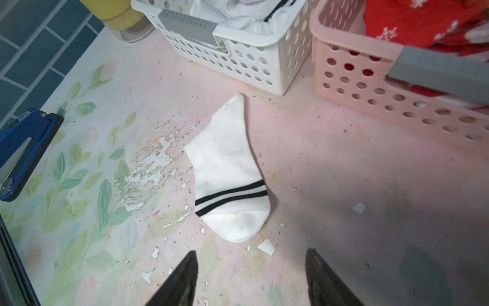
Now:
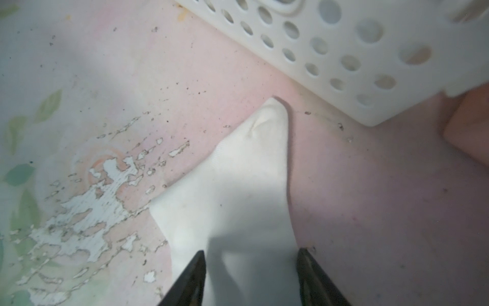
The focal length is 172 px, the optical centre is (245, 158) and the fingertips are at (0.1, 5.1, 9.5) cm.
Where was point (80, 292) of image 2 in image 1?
[150, 200]
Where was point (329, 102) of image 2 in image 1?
[260, 88]
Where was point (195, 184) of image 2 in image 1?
[203, 134]
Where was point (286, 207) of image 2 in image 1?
[245, 138]
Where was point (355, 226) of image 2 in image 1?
[279, 141]
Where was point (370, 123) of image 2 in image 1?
[279, 93]
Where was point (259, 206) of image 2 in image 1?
[233, 140]
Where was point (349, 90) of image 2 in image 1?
[262, 79]
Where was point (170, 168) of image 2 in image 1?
[191, 134]
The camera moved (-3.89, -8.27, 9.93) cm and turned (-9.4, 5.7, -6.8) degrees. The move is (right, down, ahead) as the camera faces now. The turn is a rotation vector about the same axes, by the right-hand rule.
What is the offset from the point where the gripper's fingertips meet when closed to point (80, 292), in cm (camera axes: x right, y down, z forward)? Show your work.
Match in image 1: (150, 200)
Lens distortion: small
Corrected for the turn = (150, 200) rotated by (9.4, -5.7, 6.8) degrees = (126, 160)
Parallax in y = 160 - 292 = -132 px
Pixels from centre = 160 - 158 = 2 px
Depth = (focal length * move down - pixels from centre * move ahead) / parallax = (172 * (-8.27) - 2 * 9.93) / (-132) = (-1422.44 - 19.86) / (-132) = -1442.3 / (-132) = 10.9 cm
Right of the camera ≈ -10.6 cm
Down from the camera ≈ 8.0 cm
From the fingertips = (right, down, depth) - fingertips = (-10.6, 8.0, 10.9) - (0.1, 5.1, 9.5) = (-10.7, 2.9, 1.4) cm
Between the fingers? no
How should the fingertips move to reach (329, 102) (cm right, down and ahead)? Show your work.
Match in image 1: (260, 88)
Lens distortion: small
Corrected for the turn = (260, 88) rotated by (9.4, -5.7, 6.8) degrees = (254, 55)
Parallax in x = 254 - 329 = -75 px
Pixels from centre = 254 - 245 = 9 px
Depth = (focal length * move right - pixels from centre * move ahead) / parallax = (172 * (-3.89) - 9 * 9.93) / (-75) = (-669.08 - 89.37) / (-75) = -758.45 / (-75) = 10.1 cm
Right of the camera ≈ 4.9 cm
Down from the camera ≈ -3.1 cm
From the fingertips = (right, down, depth) - fingertips = (4.9, -3.1, 10.1) - (0.1, 5.1, 9.5) = (4.8, -8.2, 0.6) cm
Between the fingers? no
